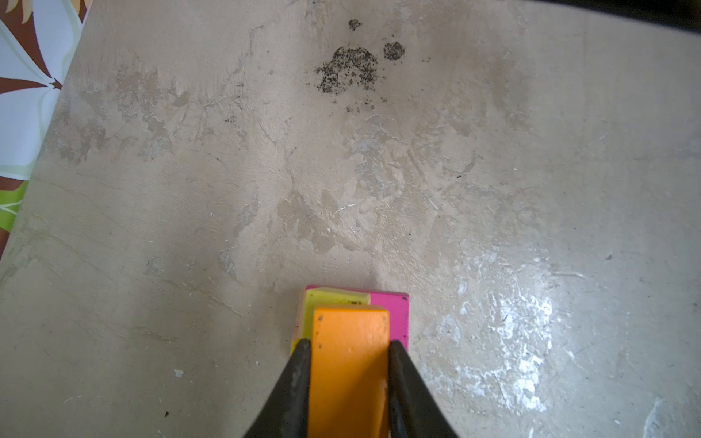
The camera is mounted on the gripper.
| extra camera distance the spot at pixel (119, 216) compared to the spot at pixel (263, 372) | 5.0 cm |
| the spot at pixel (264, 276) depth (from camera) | 19.8 cm |
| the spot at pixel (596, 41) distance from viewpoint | 19.4 cm |
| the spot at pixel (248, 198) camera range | 21.4 cm |
